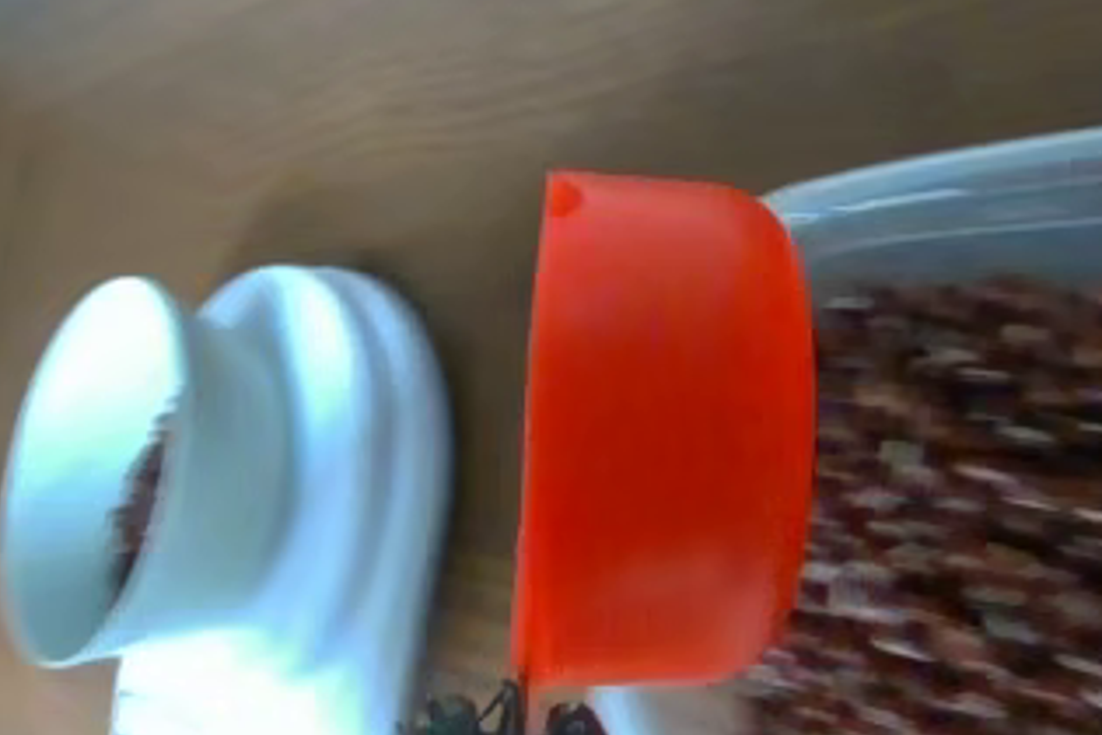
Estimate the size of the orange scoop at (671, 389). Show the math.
True size: about 5.1 cm
Endpoints: (654, 681), (684, 184)
Size in the image = sqrt((684 - 654)^2 + (681 - 184)^2) = 498 px
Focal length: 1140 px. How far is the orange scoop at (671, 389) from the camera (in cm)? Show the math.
Distance = focal length * true size / size in the image = 1140 * 5.1 / 498 = 11.7 cm
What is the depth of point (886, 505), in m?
0.191
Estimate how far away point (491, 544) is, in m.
0.336
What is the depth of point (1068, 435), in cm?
17.7
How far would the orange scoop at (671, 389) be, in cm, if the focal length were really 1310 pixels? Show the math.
Distance = focal length * true size / size in the image = 1310 * 5.1 / 498 = 13.4 cm
